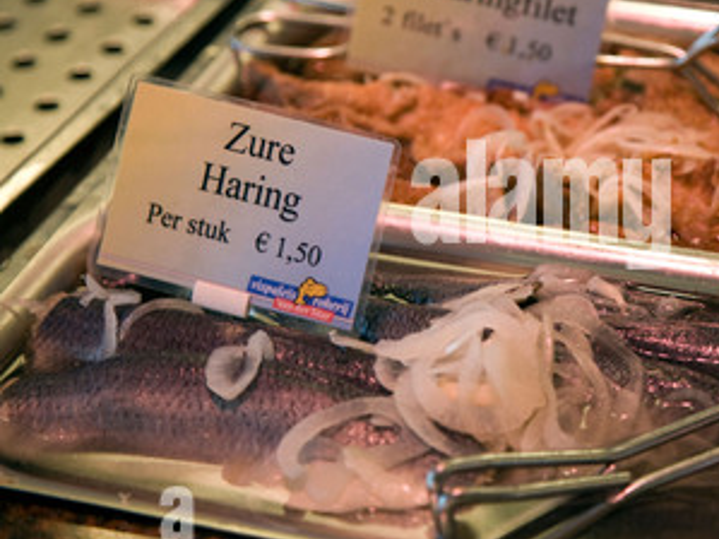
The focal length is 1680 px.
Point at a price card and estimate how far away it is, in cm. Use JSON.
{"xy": [246, 205], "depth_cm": 54.2}
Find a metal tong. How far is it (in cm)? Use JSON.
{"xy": [616, 46], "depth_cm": 68.6}
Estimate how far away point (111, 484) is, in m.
0.513
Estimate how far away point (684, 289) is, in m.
0.571
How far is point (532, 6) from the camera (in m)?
0.636
